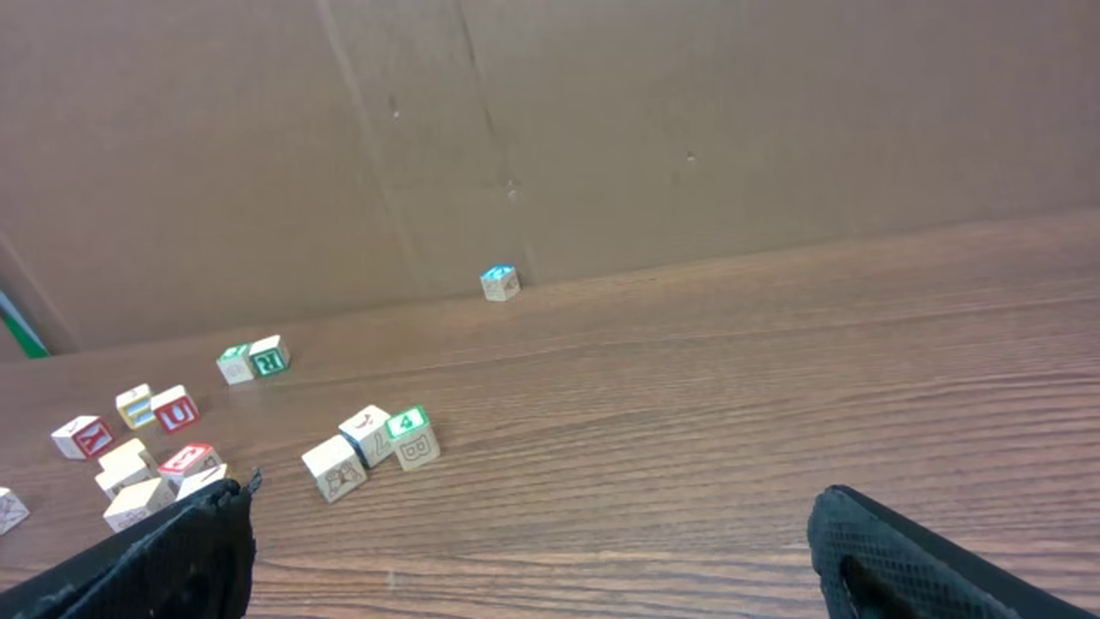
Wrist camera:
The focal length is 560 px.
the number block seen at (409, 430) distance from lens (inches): 15.6
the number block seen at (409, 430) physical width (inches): 1.1
